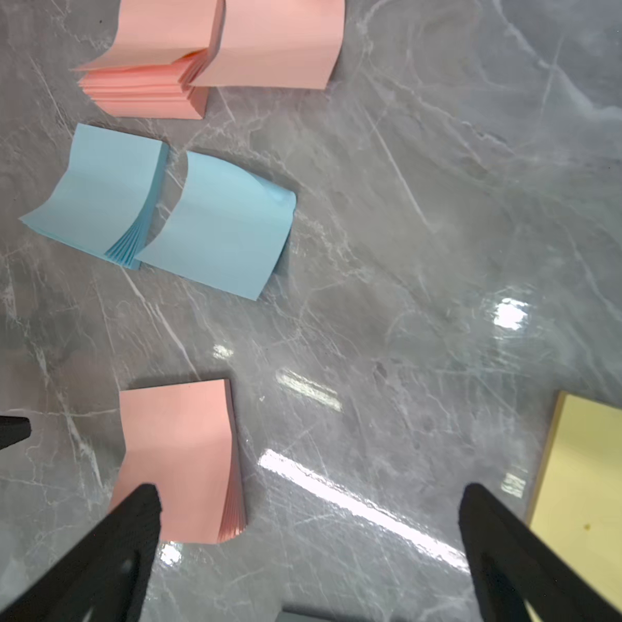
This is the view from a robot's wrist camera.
- After turning this image 90 degrees to the right, is the pink paper located at x=177, y=420 in the bottom or top half?
- Top
- If the gripper ignored the item closer to the image's bottom edge, which of the pink page located at x=281, y=37 or the blue page located at x=218, y=242 would it pick?
- The pink page
- Would it be wrong to say the gripper is to the left of the blue page located at x=218, y=242 in the wrist camera image?
- Yes
